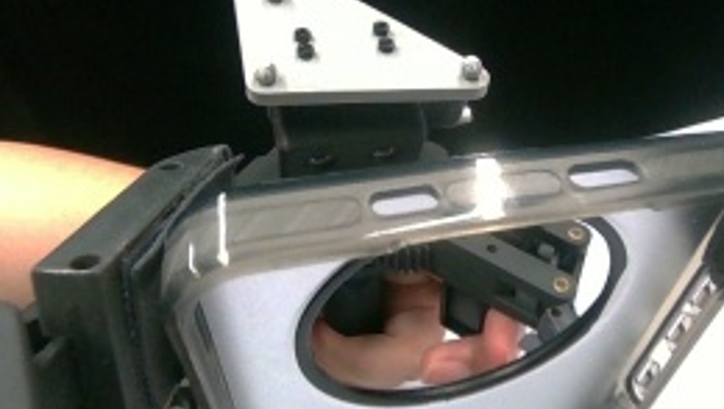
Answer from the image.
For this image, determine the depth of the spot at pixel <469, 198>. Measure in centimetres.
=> Around 7.2cm
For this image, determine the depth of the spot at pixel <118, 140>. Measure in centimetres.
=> Around 103.9cm
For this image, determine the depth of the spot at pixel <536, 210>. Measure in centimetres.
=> Around 7.1cm
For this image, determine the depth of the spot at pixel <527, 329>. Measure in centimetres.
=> Around 18.1cm
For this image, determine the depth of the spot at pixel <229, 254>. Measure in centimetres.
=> Around 6.9cm
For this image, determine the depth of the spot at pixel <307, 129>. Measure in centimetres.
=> Around 15.5cm
